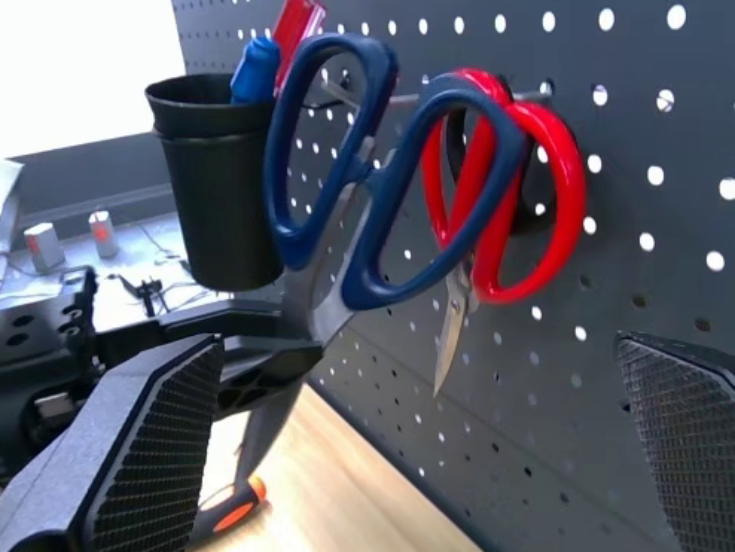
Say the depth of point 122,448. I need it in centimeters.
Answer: 6.7
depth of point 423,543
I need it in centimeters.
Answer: 37.6
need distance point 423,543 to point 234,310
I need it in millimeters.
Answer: 237
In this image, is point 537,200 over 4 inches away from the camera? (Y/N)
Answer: Y.
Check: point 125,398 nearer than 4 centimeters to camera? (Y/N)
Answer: N.
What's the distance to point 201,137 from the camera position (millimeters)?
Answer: 237
